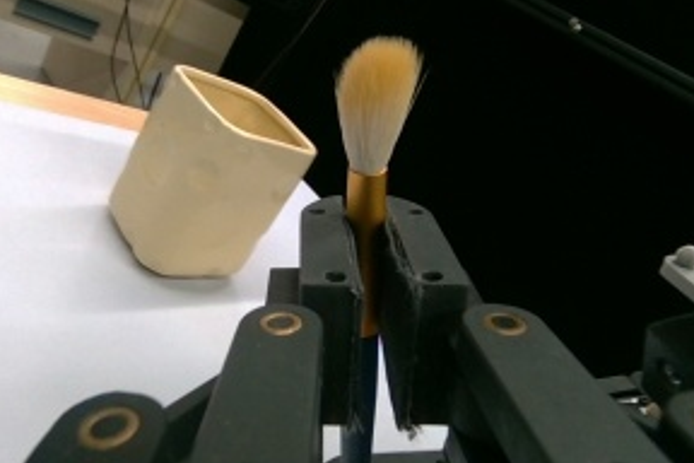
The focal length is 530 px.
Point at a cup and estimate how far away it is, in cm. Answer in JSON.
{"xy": [220, 157], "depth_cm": 28.1}
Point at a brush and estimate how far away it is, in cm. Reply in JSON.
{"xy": [381, 71], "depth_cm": 8.5}
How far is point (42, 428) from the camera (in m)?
0.203
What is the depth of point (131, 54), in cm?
155.7
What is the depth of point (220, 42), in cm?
167.7
